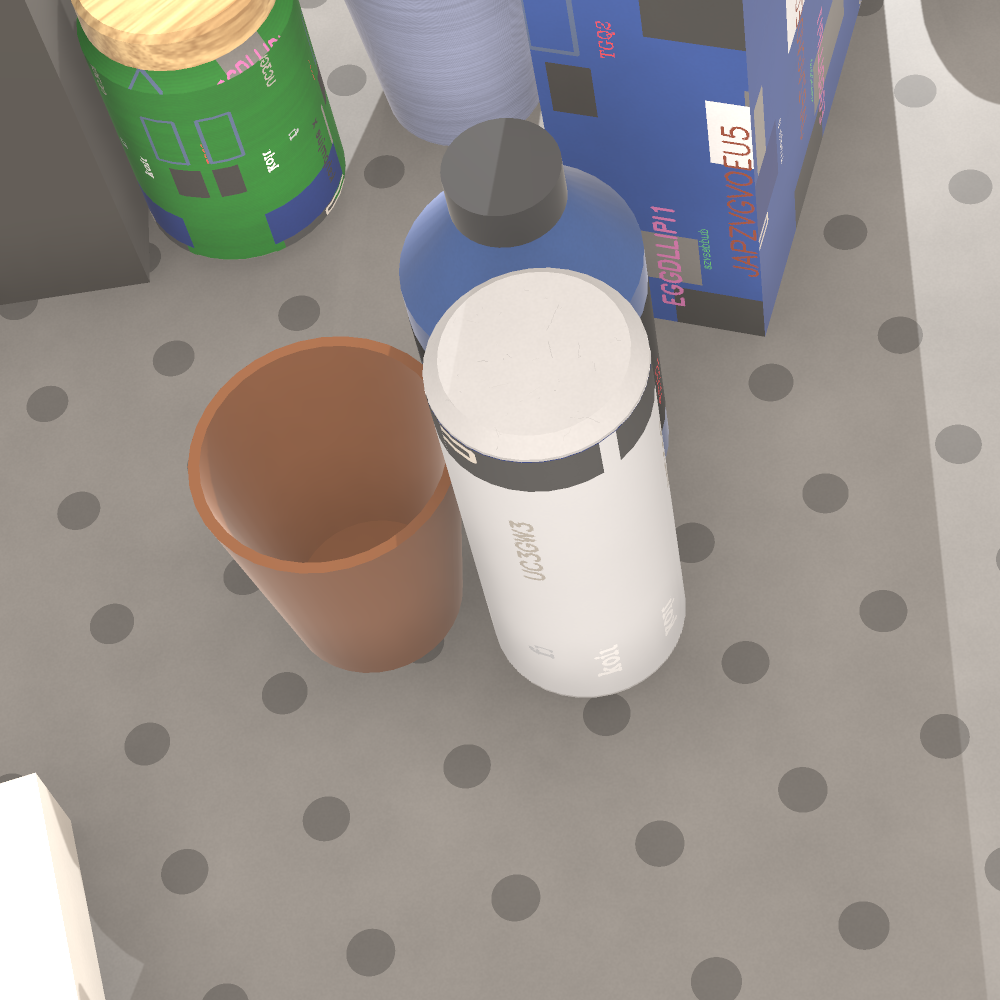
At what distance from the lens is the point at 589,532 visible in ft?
1.911

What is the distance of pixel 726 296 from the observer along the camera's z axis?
701mm

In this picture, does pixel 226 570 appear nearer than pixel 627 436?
No

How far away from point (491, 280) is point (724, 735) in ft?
0.498

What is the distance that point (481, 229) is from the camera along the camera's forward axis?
0.594 metres

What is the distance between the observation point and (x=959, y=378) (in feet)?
2.291

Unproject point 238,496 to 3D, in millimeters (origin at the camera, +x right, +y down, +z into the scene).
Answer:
(-70, -1, 649)

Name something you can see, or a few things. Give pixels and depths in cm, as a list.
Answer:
- cup (335, 491): 68.3 cm

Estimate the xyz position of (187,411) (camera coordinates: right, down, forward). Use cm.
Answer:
(-9.3, -2.6, 72.8)

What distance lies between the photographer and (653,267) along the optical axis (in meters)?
0.699

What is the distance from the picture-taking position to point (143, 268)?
74.7 cm

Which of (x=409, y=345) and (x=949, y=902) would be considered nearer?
(x=949, y=902)

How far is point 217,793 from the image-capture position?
2.178ft

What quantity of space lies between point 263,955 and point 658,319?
221 millimetres

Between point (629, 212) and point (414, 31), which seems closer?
point (629, 212)

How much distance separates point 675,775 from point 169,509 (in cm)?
17.1

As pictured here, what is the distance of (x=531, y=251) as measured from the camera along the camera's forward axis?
0.602m

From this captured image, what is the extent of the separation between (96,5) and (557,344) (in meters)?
0.194
